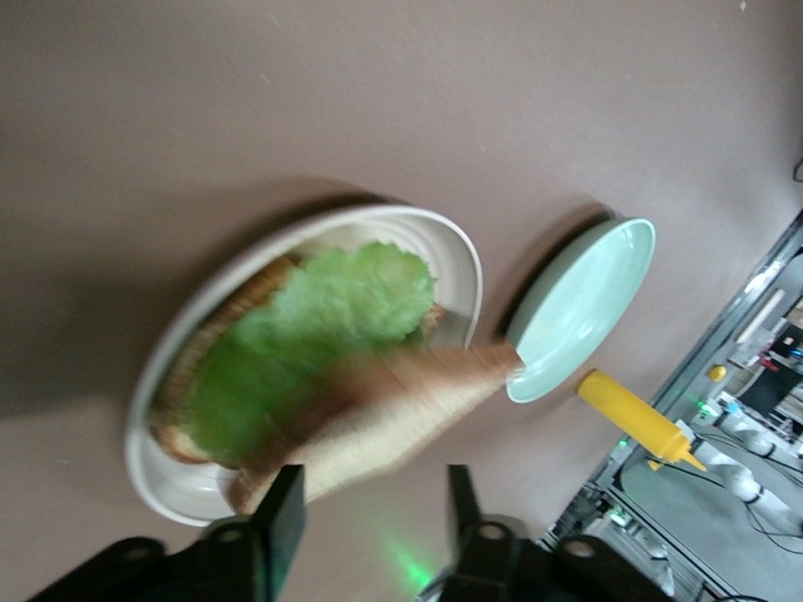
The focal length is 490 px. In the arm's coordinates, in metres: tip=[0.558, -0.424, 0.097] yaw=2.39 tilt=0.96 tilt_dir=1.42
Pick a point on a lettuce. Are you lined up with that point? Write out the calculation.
Lettuce: at (314, 326)
Where the gripper would land, going straight down: (327, 431)
Error right in the image ≈ 0.017 m, ignoring height (the point only appears left of the landing spot because of the viewpoint)
Error up in the image ≈ 0.020 m
Image right, in the arm's axes = (cos(yaw), sin(yaw)) = (cos(2.39), sin(2.39)) = (-0.731, 0.683)
Image up, in the arm's axes = (-sin(yaw), cos(yaw)) = (-0.683, -0.731)
Move = error right × image right + error up × image up = 0.017 × (-0.731, 0.683) + 0.020 × (-0.683, -0.731) = (-0.026, -0.003) m
Goal = tip + move = (0.558, -0.424) + (-0.026, -0.003) = (0.532, -0.427) m
Distance to move = √((-0.026)² + (-0.003)²) = 0.026 m
Lined up (within 0.02 m)? 0.026 ≥ 0.02, so no
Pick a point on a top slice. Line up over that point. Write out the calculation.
Top slice: at (402, 414)
Where the gripper would land, going straight down: (327, 431)
Error right in the image ≈ 0.027 m
Error up in the image ≈ -0.004 m
Image right, in the arm's axes = (cos(yaw), sin(yaw)) = (cos(2.39), sin(2.39)) = (-0.731, 0.683)
Image up, in the arm's axes = (-sin(yaw), cos(yaw)) = (-0.683, -0.731)
Move = error right × image right + error up × image up = 0.027 × (-0.731, 0.683) + (-0.004) × (-0.683, -0.731) = (-0.017, 0.021) m
Goal = tip + move = (0.558, -0.424) + (-0.017, 0.021) = (0.541, -0.403) m
Distance to move = √((-0.017)² + 0.021²) = 0.027 m
Already lined up (within 0.02 m)? 0.027 ≥ 0.02, so no
